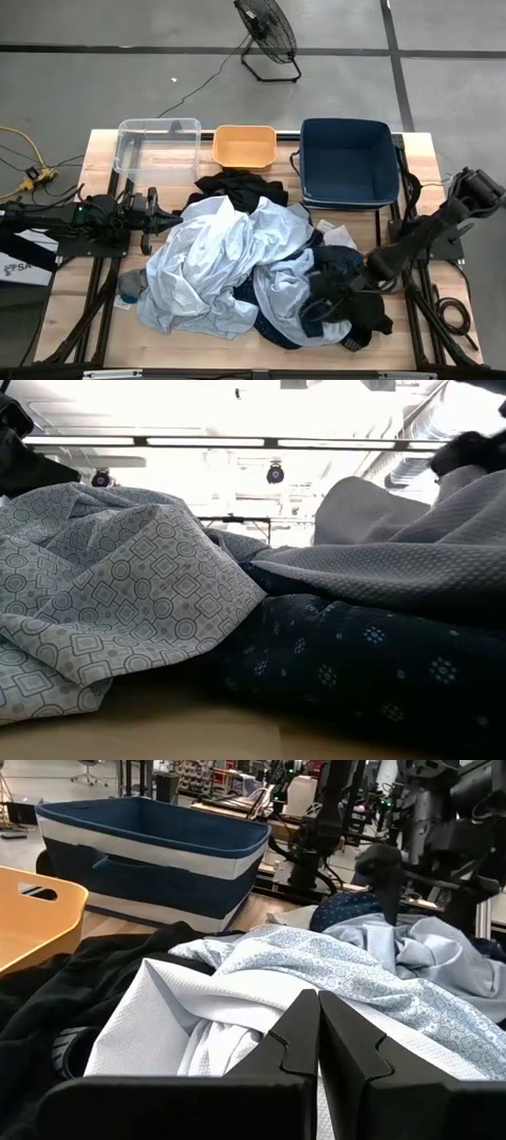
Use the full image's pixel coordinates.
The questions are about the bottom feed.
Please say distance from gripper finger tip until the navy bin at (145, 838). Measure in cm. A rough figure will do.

40

